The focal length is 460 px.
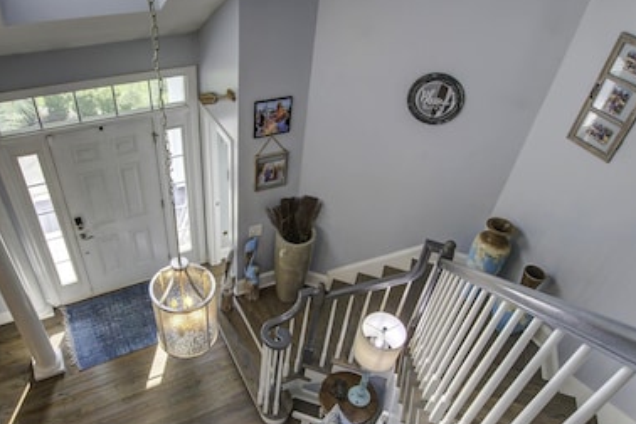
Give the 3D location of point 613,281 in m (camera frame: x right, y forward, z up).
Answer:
(1.76, 2.89, -0.43)

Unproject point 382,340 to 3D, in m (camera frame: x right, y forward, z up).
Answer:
(0.39, 2.79, -0.80)

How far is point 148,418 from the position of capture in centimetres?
368

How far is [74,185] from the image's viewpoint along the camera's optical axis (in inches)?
163

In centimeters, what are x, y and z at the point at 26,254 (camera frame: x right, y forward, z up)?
(-283, 416, -42)

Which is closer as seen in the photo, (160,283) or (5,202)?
(160,283)

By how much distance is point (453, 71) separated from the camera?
11.7ft

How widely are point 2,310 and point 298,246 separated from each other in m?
3.13

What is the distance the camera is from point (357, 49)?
3.58 m

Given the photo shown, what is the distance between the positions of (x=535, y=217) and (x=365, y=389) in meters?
1.80

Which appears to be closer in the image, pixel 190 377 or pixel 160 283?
pixel 160 283

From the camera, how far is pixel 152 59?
392 centimetres

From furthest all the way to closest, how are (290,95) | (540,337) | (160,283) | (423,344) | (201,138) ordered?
1. (201,138)
2. (290,95)
3. (540,337)
4. (423,344)
5. (160,283)

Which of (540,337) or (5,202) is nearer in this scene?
(540,337)

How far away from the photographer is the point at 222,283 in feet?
16.0

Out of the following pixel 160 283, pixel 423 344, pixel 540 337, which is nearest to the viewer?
pixel 160 283

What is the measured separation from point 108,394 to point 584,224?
398cm

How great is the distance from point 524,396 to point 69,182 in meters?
3.99

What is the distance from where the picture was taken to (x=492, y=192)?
3946 mm

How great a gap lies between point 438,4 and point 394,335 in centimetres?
230

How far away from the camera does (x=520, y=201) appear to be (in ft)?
12.1

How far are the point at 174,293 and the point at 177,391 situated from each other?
7.31 ft

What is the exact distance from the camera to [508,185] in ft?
12.5
